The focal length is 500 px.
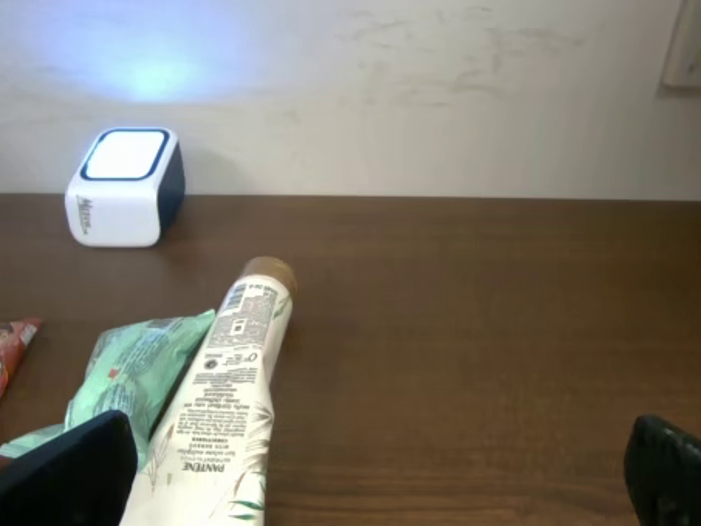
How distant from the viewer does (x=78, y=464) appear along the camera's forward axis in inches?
3.17

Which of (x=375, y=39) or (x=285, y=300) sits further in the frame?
(x=375, y=39)

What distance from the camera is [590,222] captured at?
1.867 ft

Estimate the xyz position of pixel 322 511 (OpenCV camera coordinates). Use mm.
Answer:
(-14, 130, 264)

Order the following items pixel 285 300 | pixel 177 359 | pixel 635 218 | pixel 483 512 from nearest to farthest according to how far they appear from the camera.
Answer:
pixel 483 512
pixel 177 359
pixel 285 300
pixel 635 218

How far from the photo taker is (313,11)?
53.0cm

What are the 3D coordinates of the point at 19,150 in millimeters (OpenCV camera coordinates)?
(-399, -136, 622)

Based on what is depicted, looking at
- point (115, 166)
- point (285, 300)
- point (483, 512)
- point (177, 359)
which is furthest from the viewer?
point (115, 166)

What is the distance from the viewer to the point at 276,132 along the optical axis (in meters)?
0.598

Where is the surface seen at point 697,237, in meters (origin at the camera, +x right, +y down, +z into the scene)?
(0.385, -0.028, 0.533)

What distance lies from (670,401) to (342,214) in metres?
0.375

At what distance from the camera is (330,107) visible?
581 millimetres

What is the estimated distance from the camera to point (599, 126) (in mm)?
578

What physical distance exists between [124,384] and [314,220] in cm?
32.6

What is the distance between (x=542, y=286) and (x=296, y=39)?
1.202 feet

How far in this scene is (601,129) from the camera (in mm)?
580

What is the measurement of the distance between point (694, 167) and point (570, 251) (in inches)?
9.81

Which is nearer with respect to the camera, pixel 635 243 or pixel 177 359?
pixel 177 359

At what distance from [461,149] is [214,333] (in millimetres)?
396

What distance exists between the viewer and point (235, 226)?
0.559m

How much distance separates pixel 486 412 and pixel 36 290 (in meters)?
0.393

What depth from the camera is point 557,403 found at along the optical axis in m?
0.327

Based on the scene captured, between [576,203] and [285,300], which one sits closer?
[285,300]
